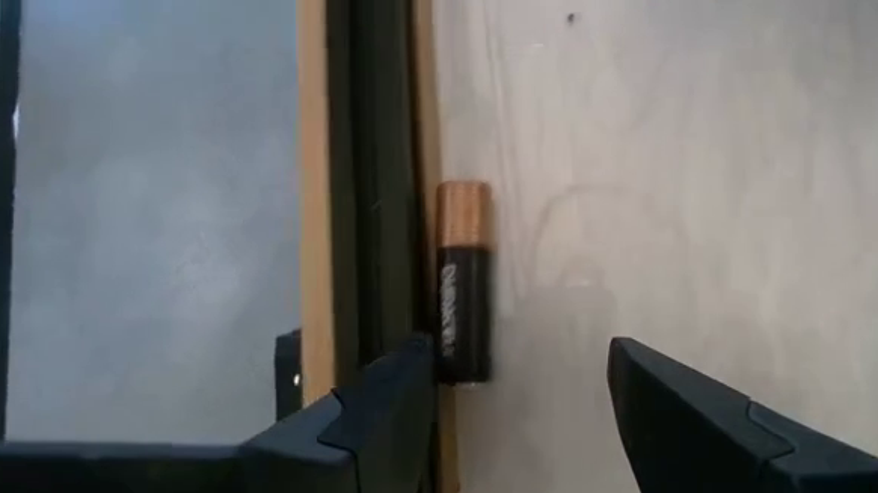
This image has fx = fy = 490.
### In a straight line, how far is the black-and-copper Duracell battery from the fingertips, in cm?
2.8 centimeters.

